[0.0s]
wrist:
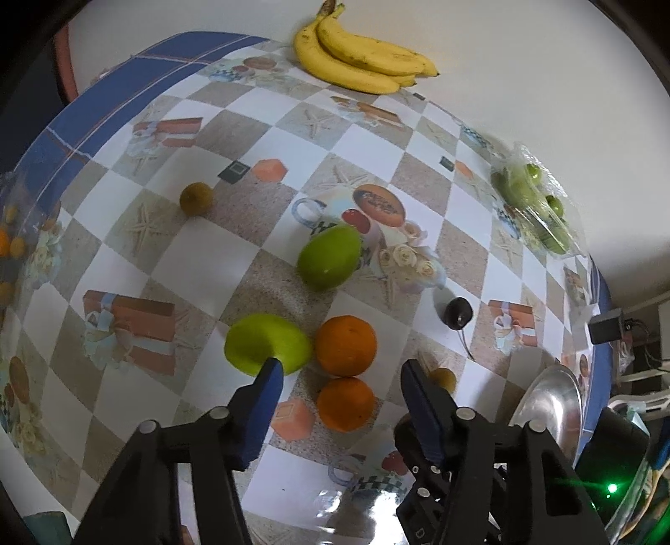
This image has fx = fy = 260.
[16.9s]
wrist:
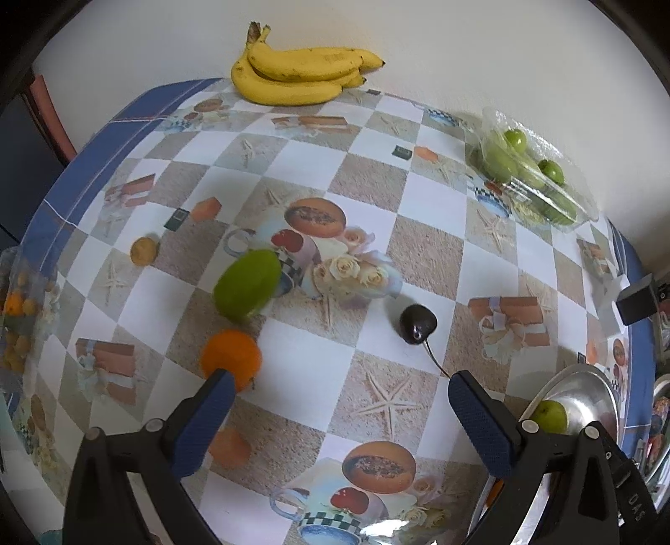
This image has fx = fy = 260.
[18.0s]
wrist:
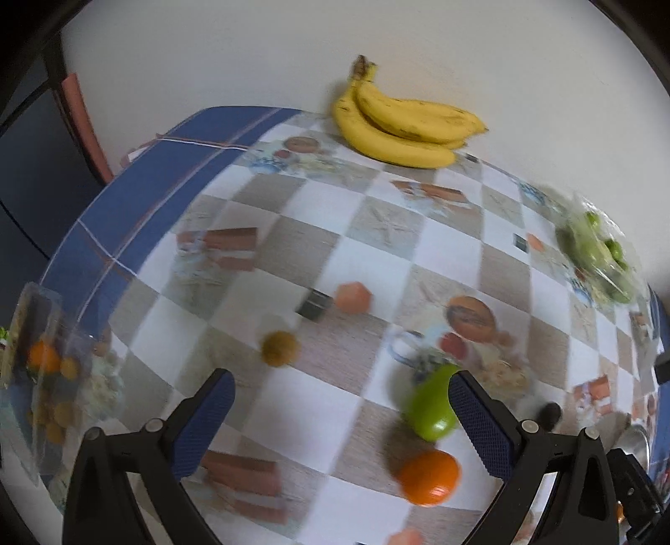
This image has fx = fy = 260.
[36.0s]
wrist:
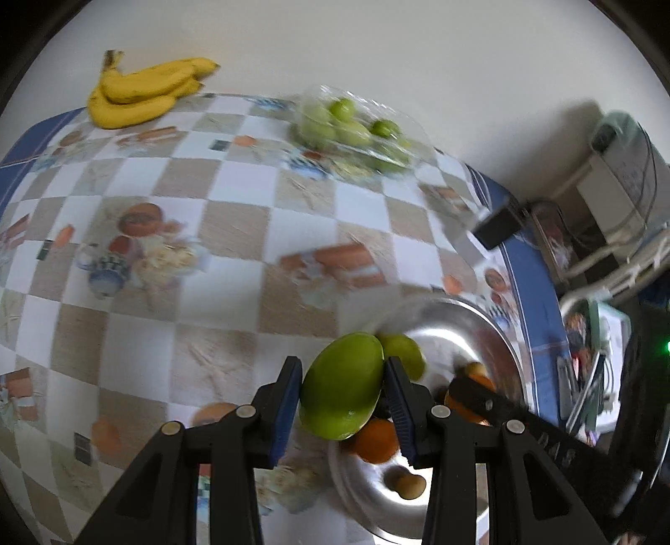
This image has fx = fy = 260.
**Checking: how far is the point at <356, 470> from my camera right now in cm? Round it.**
17 centimetres

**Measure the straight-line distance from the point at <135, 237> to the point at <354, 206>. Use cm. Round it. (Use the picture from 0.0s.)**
19 centimetres

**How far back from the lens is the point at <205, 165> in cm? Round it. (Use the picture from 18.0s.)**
29 centimetres

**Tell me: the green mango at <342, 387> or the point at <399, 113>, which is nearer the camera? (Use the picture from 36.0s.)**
the green mango at <342, 387>

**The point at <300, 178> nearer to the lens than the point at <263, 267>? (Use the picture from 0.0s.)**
no

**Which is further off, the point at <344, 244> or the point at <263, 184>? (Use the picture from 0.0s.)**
the point at <263, 184>

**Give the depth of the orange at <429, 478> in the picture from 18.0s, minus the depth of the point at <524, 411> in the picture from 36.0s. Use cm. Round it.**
3 centimetres

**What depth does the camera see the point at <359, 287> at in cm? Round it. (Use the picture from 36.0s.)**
24 centimetres

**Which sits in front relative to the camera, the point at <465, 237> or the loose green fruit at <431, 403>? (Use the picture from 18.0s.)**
the loose green fruit at <431, 403>

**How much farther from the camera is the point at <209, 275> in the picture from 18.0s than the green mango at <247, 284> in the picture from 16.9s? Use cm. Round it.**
6 centimetres

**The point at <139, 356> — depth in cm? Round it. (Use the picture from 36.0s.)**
15 centimetres

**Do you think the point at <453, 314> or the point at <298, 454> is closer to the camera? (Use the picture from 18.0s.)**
the point at <298, 454>

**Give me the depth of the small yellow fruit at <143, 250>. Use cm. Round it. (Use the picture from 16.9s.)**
17 centimetres

